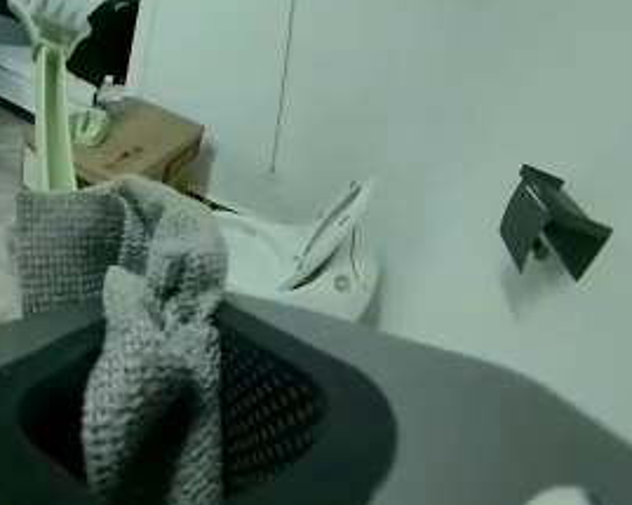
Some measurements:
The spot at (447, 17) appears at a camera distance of 1.30 meters.
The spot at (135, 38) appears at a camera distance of 1.42 meters.
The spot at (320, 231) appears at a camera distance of 1.34 meters.
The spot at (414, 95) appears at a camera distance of 1.51 meters.
